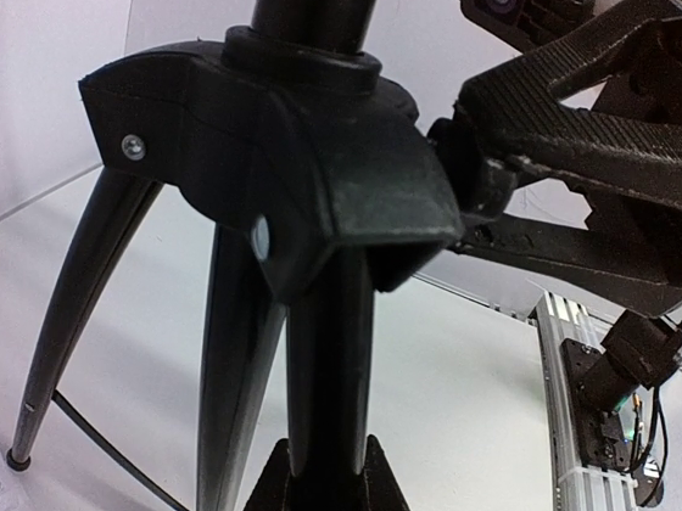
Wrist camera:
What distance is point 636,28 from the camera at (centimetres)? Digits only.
6.9
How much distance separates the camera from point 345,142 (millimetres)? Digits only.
49
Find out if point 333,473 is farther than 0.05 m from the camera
Yes
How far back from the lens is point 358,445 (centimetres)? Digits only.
6.4
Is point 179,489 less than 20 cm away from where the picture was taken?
No
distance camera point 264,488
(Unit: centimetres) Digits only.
6.6
